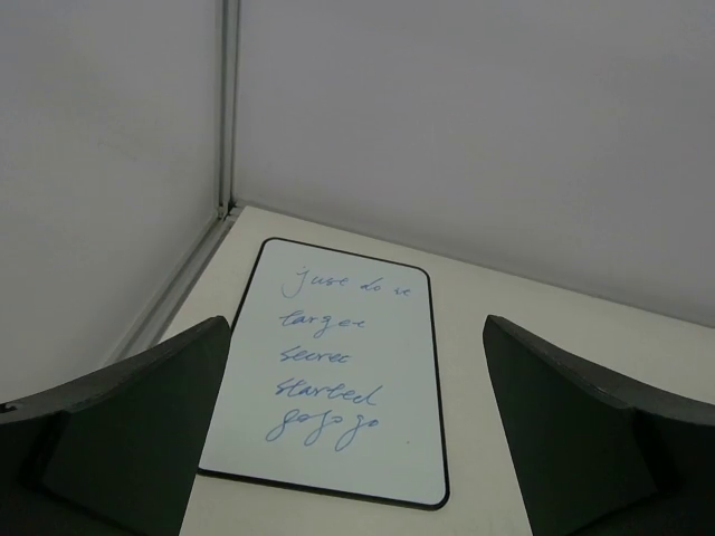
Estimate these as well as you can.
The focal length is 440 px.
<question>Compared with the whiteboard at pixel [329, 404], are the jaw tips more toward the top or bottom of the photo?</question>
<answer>The jaw tips are closer to the top edge than the whiteboard at pixel [329, 404].</answer>
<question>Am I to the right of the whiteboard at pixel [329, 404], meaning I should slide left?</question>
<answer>yes</answer>
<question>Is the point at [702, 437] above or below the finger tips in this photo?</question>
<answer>In the photo, the point at [702, 437] is below the finger tips.</answer>
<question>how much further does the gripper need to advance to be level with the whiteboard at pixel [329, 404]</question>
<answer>About 13.9 centimeters, forward only.</answer>
